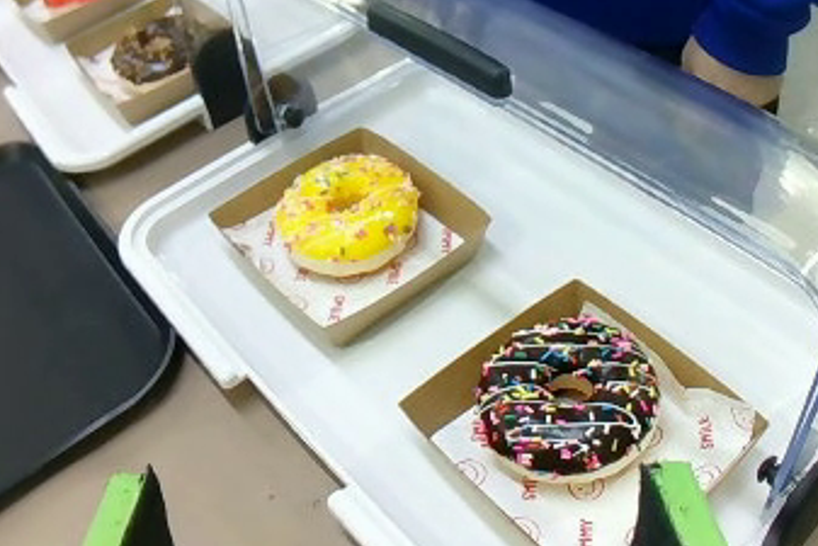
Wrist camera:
Would pushing the yellow donut near [345, 217] to the right, as seen from the camera, move it toward the sprinkled chocolate donut near [583, 428]?
Answer:
yes
If the sprinkled chocolate donut near [583, 428] were nudged slightly to the right in the image, would the gap between it and the yellow donut near [345, 217] in the photo shrink?
Answer:
no
If this photo were turned upside down, which would then appear lower in it: the yellow donut near [345, 217] or the sprinkled chocolate donut near [583, 428]?
Answer:
the yellow donut
If you read the image row by row starting at the bottom edge, which of the sprinkled chocolate donut near [583, 428] or the yellow donut near [345, 217] comes up first?
Answer:
the sprinkled chocolate donut
